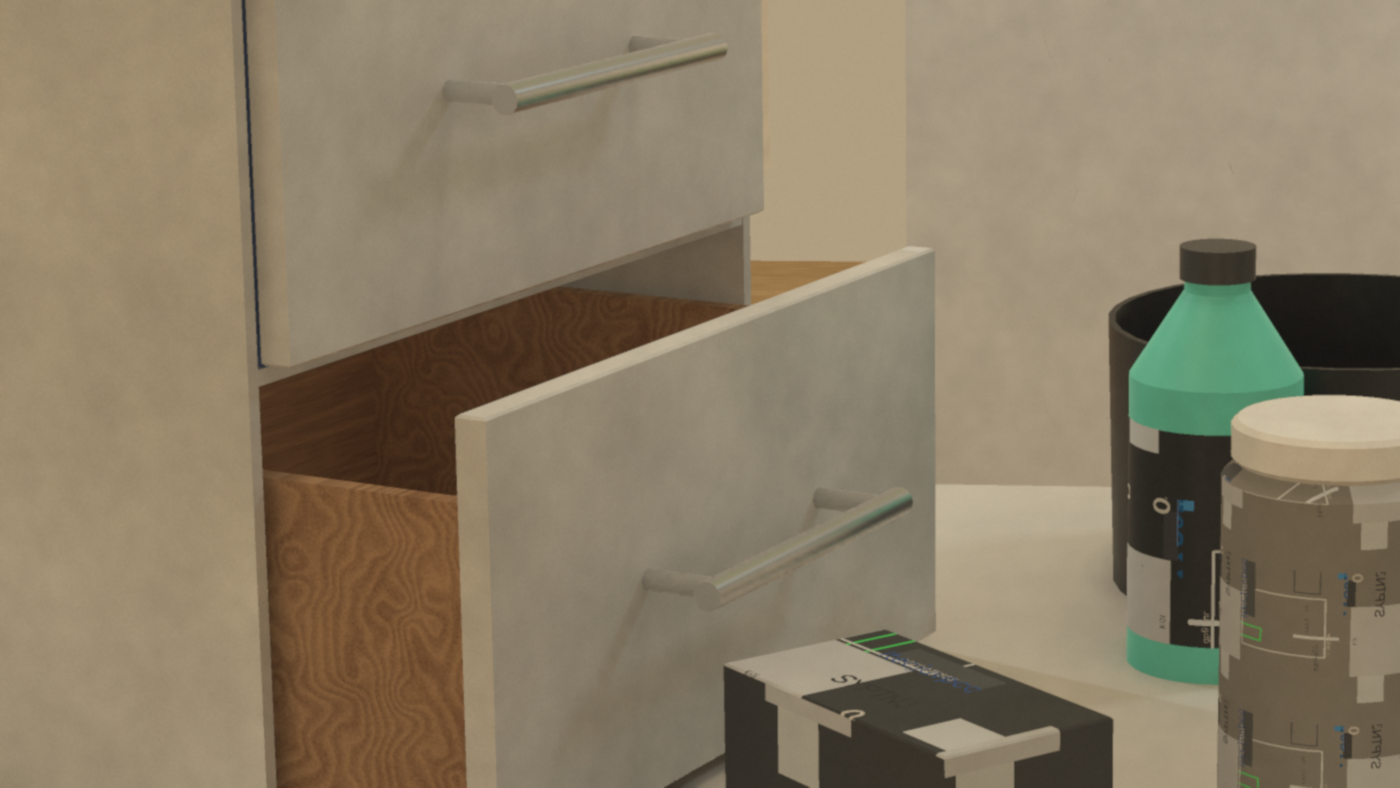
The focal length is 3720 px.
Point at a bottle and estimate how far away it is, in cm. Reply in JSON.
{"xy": [1189, 453], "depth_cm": 145.2}
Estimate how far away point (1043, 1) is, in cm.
280.5
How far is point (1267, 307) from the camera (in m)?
1.685
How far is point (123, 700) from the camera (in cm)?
130.6
